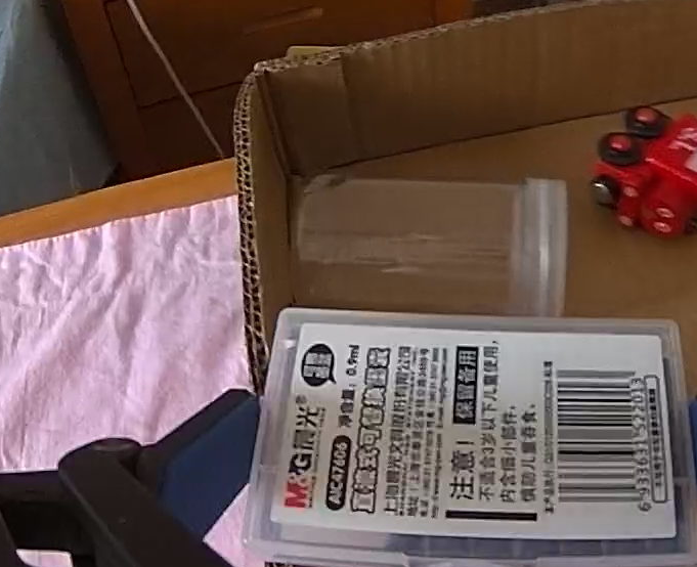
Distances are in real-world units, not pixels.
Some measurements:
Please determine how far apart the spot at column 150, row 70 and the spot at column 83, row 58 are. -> About 0.083 m.
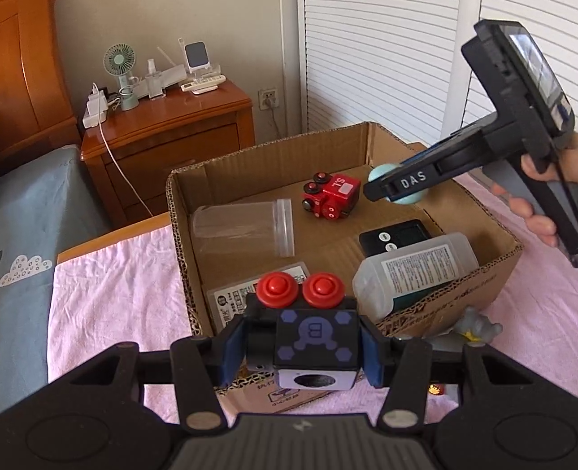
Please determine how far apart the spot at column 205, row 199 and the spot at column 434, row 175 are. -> About 0.256 m.
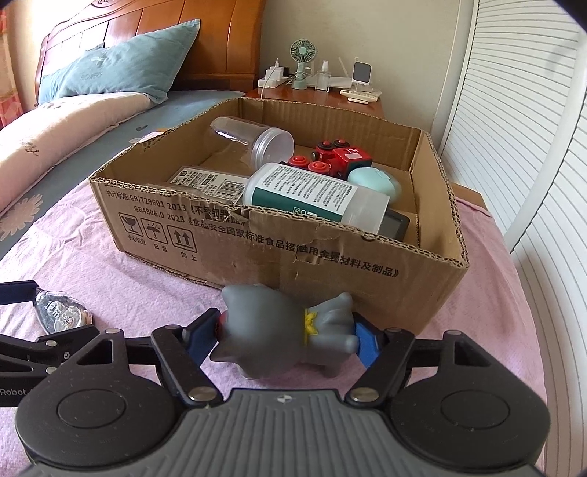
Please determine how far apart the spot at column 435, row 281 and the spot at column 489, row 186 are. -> About 0.743 m.
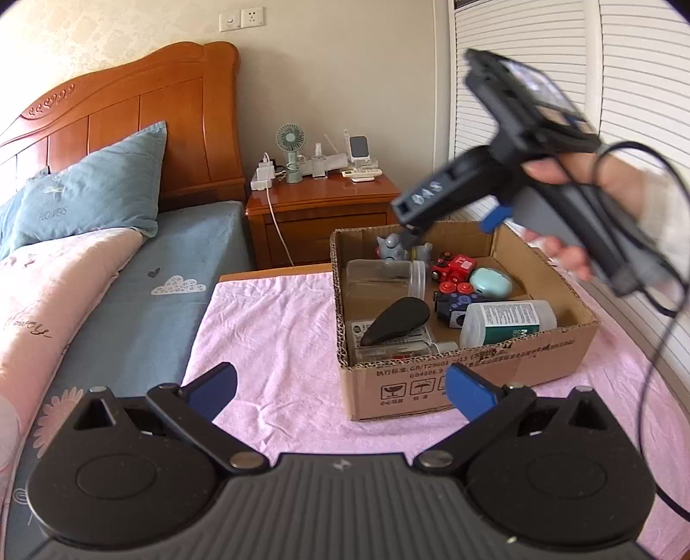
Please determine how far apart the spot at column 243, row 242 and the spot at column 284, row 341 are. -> About 0.651 m.
